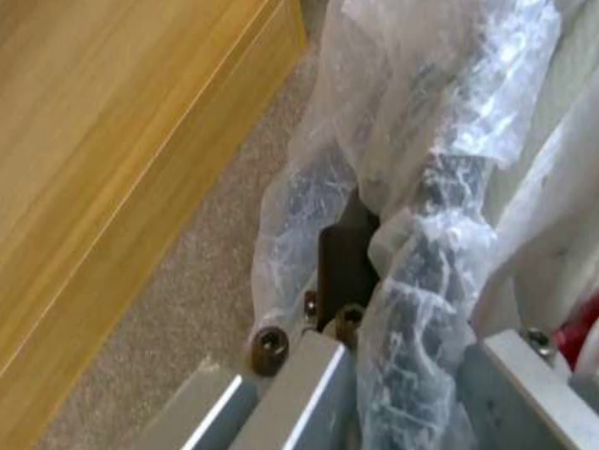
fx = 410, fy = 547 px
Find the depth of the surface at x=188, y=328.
~40.0 centimetres
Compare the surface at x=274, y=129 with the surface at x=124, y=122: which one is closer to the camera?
the surface at x=124, y=122
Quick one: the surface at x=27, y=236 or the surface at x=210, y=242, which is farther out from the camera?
the surface at x=210, y=242
